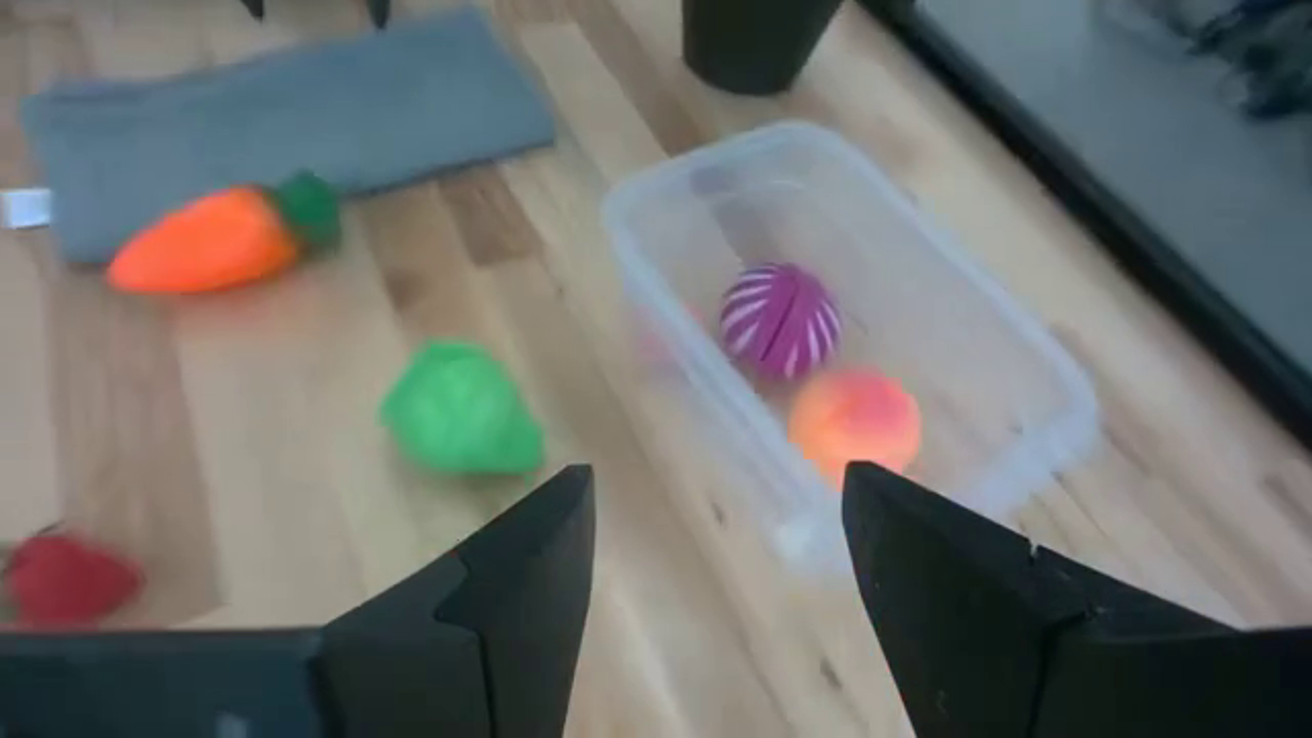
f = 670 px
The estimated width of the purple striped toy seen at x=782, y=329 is 5.3 cm.
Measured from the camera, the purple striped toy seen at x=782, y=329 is 29.4 cm away.
